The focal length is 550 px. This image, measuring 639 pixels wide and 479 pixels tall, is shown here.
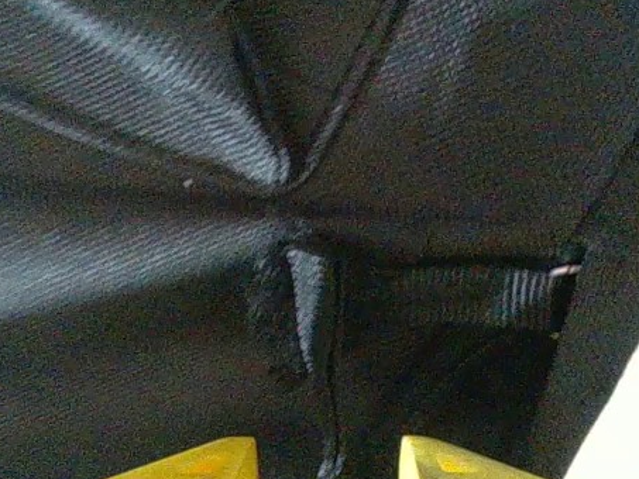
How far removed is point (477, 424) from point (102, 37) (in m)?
0.098

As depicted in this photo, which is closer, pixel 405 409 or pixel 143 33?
pixel 143 33

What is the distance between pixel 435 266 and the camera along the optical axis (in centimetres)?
9.9

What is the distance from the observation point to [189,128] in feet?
0.300

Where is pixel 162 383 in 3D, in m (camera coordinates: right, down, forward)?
(-0.031, 0.029, 0.108)

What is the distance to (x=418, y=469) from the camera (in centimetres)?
7.7

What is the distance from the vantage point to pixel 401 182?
95 millimetres

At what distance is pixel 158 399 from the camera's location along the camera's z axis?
0.108m

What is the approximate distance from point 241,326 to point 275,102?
4.2 cm

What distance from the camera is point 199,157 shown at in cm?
9.4

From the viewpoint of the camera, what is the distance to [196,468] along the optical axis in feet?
0.255

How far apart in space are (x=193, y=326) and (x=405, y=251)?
42 mm

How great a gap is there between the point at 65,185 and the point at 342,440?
0.234 feet

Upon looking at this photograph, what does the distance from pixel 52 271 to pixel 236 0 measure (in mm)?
58

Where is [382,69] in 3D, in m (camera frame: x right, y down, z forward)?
(0.010, -0.027, 0.090)

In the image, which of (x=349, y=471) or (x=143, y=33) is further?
(x=349, y=471)

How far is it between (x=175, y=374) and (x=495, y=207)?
0.068 meters

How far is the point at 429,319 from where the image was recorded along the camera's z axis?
0.328ft

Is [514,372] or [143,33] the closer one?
[143,33]

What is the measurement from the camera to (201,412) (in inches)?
4.28

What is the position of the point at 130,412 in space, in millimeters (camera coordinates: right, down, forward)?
(-38, 35, 109)
